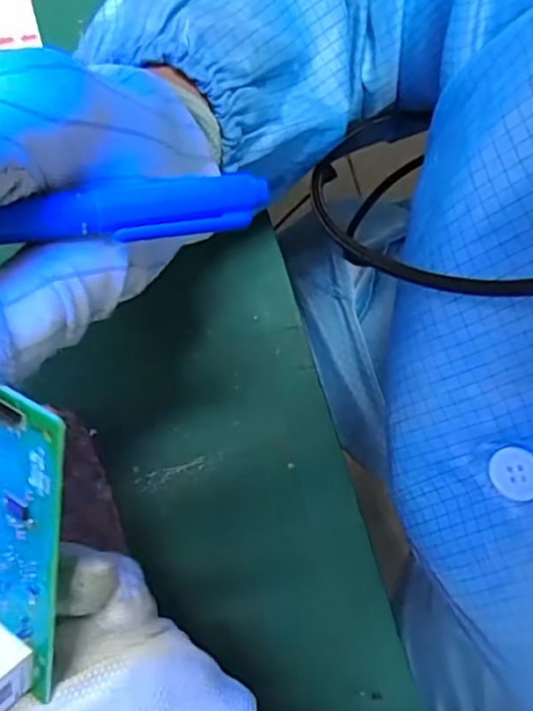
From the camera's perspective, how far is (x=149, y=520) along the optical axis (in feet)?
0.874

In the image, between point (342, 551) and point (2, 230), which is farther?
point (342, 551)

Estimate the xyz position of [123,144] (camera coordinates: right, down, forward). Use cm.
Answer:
(-3.8, -5.4, 16.0)

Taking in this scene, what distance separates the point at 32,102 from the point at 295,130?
132 millimetres

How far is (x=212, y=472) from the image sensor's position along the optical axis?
0.280 m

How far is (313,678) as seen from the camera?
265mm

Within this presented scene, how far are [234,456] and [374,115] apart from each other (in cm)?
18.6

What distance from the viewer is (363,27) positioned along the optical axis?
30.2cm

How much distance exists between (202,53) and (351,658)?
0.818 feet

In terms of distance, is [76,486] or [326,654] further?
[326,654]

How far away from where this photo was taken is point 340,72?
0.274 m

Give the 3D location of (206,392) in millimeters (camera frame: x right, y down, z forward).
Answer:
(-30, 18, 290)

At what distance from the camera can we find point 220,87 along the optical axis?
22.5 cm

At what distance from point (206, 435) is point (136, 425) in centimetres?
3.3

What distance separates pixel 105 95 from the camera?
0.157 metres

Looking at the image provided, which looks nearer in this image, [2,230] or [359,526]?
[2,230]

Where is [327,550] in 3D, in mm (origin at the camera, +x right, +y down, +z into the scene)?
(25, 87, 275)

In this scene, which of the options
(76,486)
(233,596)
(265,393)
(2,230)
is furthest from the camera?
(265,393)

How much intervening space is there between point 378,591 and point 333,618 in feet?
0.077

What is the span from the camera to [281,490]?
281 millimetres

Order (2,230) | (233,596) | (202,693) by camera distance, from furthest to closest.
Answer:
(233,596) > (202,693) > (2,230)

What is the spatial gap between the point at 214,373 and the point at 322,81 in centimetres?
13.3

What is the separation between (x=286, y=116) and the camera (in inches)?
9.99
